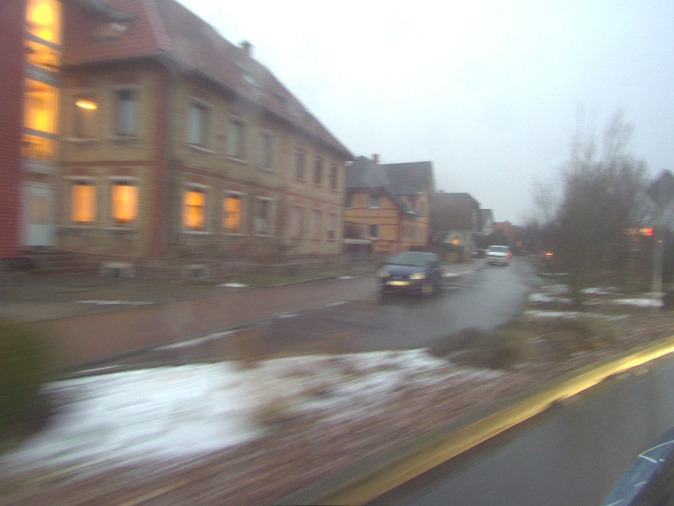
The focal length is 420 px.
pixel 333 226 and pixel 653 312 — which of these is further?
pixel 333 226

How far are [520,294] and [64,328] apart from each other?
1388cm

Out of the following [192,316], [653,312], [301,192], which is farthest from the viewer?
[301,192]

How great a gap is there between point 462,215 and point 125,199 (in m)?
43.6

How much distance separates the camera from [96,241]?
14.3m

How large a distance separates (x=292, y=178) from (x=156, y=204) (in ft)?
29.7

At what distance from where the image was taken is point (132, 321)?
287 inches

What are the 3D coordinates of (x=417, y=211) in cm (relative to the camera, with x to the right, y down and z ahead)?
(769, -386, 4064)

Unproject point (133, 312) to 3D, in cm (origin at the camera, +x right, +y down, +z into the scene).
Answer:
(-395, 112, 795)

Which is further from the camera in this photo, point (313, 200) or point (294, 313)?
point (313, 200)

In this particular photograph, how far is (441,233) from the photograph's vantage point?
55087 mm

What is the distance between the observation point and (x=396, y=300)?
13.3 m

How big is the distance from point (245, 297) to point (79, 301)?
12.4ft

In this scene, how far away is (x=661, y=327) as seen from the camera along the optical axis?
7.57m

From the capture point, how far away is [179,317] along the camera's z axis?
788 centimetres

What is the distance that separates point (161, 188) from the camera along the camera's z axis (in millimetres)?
13536

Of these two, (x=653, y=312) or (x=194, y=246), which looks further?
(x=194, y=246)

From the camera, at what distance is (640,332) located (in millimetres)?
7196

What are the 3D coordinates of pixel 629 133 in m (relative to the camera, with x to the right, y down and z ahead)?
(6.71, -2.65, 9.92)

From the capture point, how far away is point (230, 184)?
663 inches

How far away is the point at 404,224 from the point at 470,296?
25.3 m

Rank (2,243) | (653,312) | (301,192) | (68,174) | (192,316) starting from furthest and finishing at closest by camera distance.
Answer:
(301,192) > (68,174) > (2,243) > (653,312) > (192,316)

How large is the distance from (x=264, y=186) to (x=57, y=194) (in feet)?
26.7
